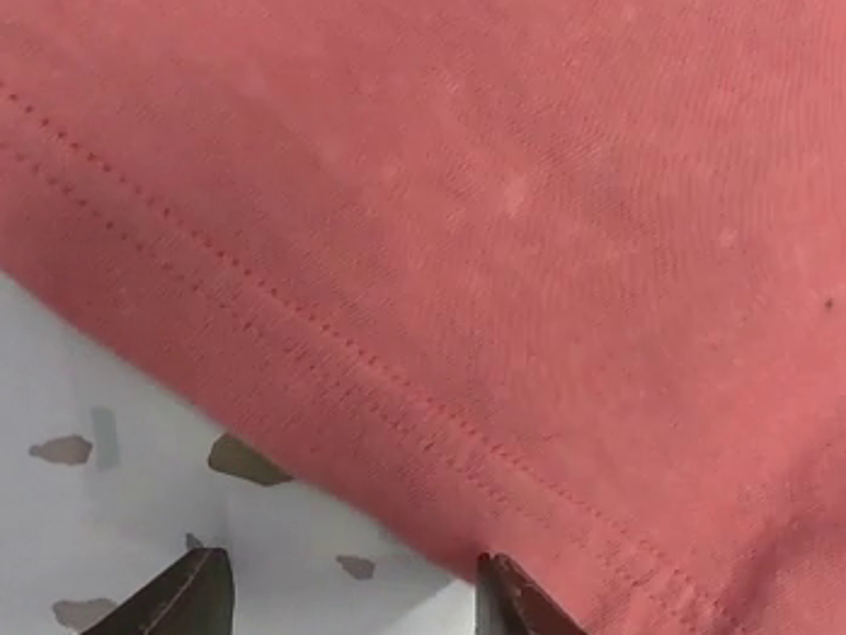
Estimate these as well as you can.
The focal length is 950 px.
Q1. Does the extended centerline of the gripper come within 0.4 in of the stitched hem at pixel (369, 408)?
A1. No.

